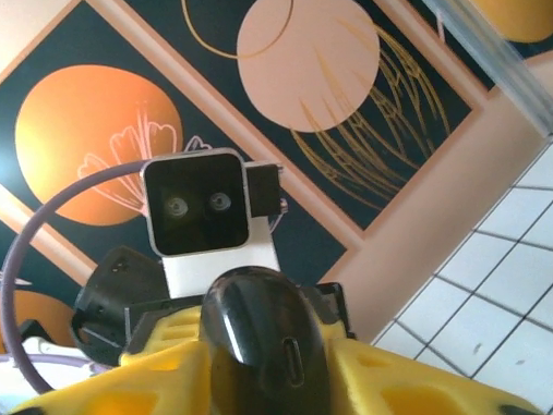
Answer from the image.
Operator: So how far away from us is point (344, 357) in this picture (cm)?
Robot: 8.0 cm
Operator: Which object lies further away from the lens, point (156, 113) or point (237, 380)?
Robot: Point (156, 113)
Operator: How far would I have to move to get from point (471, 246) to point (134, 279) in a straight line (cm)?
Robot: 60.4 cm
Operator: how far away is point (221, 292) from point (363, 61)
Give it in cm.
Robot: 74.7 cm
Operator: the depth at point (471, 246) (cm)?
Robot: 70.7 cm
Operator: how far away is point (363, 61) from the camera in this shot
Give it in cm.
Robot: 76.6 cm
